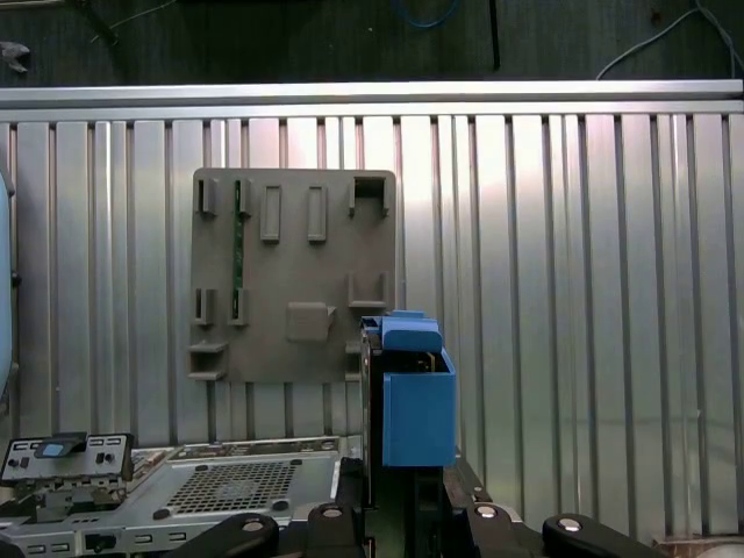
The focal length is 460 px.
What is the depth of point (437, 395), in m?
0.12
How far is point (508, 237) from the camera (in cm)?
48.4
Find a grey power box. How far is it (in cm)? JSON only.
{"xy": [293, 247], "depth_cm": 46.5}
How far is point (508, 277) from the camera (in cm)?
48.3
